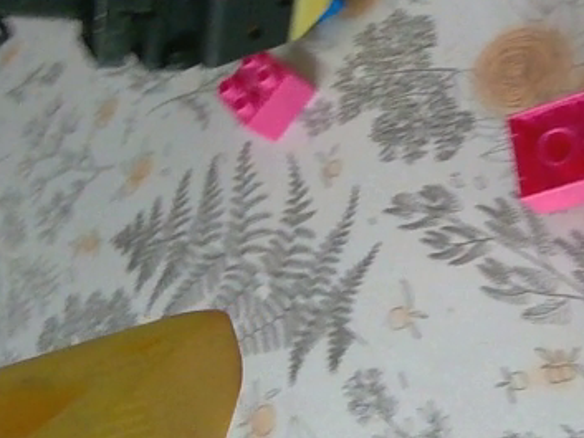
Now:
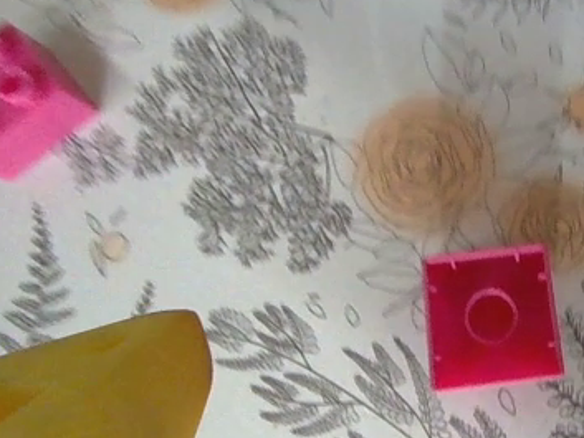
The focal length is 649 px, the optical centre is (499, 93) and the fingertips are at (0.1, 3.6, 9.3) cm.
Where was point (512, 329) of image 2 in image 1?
[571, 152]
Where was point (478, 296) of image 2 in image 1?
[547, 135]
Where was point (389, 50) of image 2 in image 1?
[487, 3]
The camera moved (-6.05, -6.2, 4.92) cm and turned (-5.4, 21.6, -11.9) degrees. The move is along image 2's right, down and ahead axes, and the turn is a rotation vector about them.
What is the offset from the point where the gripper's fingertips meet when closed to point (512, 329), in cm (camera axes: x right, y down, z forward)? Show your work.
Same point in image 1: (571, 152)
Lens distortion: small
Corrected for the turn = (571, 152) rotated by (5.4, -21.6, 11.9) degrees = (316, 79)
Disparity in y = 79 − 329 = -250 px
Pixels from centre = 79 − 93 = -14 px
Depth = (focal length × move down − pixels from centre × move ahead) / disparity = (649 × (-6.2) − (-14) × 4.92) / (-250) = (-4023.8 − (-68.88)) / (-250) = -3954.92 / (-250) = 15.8 cm
Right of the camera = (x − centre x) × depth / focal length = (512 − 499) × 15.8 / 649 = 0.3 cm
Down from the camera = (y − centre y) × depth / focal length = (329 − 93) × 15.8 / 649 = 5.7 cm
Offset = (right, down, depth) − fingertips = (0.3, 5.7, 15.8) − (0.1, 3.6, 9.3) = (0.2, 2.1, 6.5) cm
Would closing now pinch that exact spot? no
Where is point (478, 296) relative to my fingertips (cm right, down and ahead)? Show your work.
Same point in image 1: (547, 135)
Lens distortion: small
Corrected for the turn = (547, 135) rotated by (5.4, -21.6, 11.9) degrees = (294, 57)
Disparity in y = 57 − 296 = -239 px
Pixels from centre = 57 − 93 = -36 px
Depth = (focal length × move down − pixels from centre × move ahead) / disparity = (649 × (-6.2) − (-36) × 4.92) / (-239) = (-4023.8 − (-177.12)) / (-239) = -3846.68 / (-239) = 16.1 cm
Right of the camera = (x − centre x) × depth / focal length = (478 − 499) × 16.1 / 649 = -0.5 cm
Down from the camera = (y − centre y) × depth / focal length = (296 − 93) × 16.1 / 649 = 5.0 cm
Offset = (right, down, depth) − fingertips = (-0.5, 5.0, 16.1) − (0.1, 3.6, 9.3) = (-0.6, 1.4, 6.8) cm
Would closing now pinch that exact spot? no
